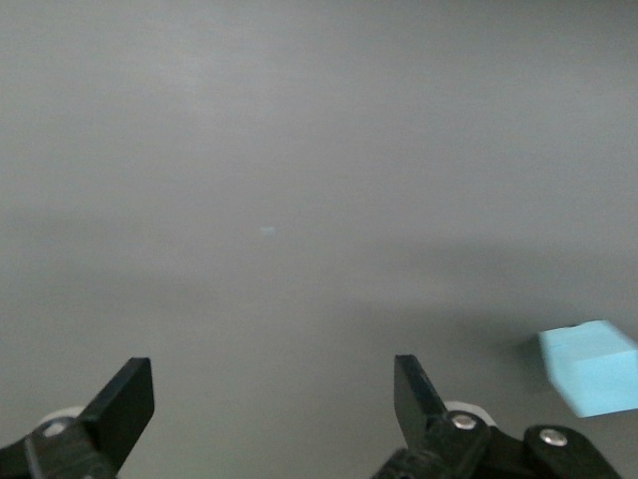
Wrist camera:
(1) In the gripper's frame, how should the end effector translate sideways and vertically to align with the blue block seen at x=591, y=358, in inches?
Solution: right 10.9 / down 3.1
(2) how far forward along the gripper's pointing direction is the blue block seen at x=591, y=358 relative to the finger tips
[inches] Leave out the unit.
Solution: 8.2
